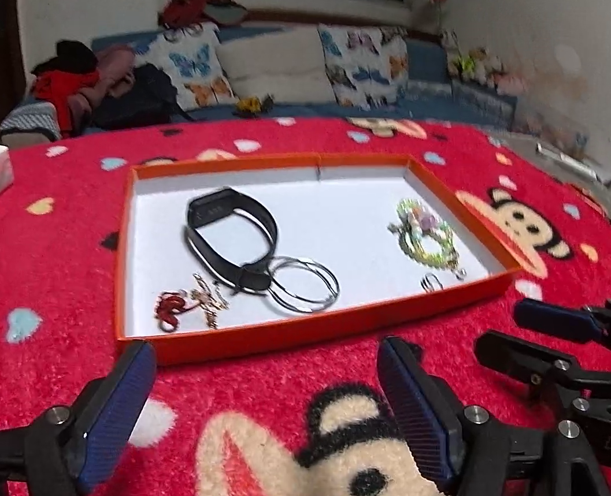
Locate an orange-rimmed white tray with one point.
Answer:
(322, 331)

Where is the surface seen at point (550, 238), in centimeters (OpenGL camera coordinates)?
(29.4, 1.1, -35.1)

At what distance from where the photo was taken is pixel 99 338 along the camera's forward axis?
18.9 centimetres

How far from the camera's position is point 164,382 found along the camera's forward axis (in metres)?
0.176

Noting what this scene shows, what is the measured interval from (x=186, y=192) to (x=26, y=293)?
0.561ft

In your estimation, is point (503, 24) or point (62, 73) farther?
point (503, 24)

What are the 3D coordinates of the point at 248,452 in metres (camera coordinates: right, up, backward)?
(-0.026, -0.102, -0.154)

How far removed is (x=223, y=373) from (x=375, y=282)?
0.429 ft

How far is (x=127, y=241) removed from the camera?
0.231 m

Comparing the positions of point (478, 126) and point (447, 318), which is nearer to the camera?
point (447, 318)

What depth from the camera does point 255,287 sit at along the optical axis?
0.762 ft

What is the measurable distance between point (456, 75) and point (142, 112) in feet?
6.558

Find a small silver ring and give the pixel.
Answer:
(432, 284)

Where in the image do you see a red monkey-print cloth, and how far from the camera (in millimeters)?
(33,250), 236 millimeters

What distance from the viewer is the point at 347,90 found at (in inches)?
69.66

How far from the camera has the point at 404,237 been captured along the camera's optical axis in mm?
309

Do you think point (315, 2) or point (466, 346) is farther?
point (315, 2)

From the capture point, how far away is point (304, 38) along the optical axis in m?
1.654

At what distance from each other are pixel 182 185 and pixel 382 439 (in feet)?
0.875

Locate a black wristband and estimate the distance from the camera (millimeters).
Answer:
(233, 238), 276 millimeters

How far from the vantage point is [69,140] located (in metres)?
0.406
